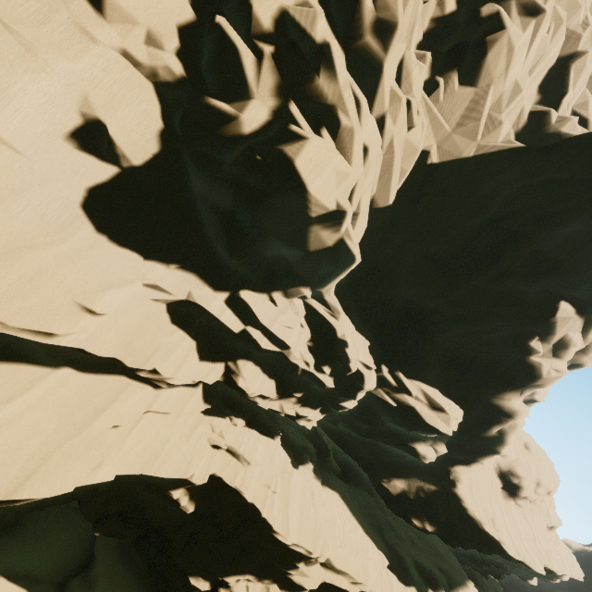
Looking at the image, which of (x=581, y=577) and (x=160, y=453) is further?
(x=581, y=577)

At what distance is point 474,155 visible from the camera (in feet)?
54.6

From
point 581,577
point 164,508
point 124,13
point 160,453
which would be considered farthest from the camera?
point 581,577

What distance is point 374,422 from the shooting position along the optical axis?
22.0 metres

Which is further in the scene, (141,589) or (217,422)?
(141,589)

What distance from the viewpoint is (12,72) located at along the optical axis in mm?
5344

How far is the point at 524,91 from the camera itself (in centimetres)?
1562

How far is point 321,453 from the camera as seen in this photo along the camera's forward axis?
89.0 ft

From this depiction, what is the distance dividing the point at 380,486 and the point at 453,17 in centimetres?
3062

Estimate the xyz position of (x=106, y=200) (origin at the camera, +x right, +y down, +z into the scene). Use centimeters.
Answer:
(-490, -248, 767)

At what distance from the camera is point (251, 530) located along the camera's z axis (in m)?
14.6

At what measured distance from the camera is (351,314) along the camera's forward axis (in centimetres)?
1806

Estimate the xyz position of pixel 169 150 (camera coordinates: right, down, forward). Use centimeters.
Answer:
(-350, -403, 820)

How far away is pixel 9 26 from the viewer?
16.8ft

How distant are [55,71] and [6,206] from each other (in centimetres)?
285

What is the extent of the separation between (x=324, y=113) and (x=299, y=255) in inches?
182

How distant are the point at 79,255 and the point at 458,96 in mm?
17692

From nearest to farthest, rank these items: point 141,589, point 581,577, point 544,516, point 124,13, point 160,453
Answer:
point 124,13
point 160,453
point 141,589
point 544,516
point 581,577

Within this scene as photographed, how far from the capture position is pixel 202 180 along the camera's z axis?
9.04m

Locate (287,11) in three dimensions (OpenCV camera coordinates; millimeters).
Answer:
(-228, -7383, 7684)

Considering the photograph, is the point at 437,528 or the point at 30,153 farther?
the point at 437,528

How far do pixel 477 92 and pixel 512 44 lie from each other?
219 cm

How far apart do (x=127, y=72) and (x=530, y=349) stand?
85.3 ft
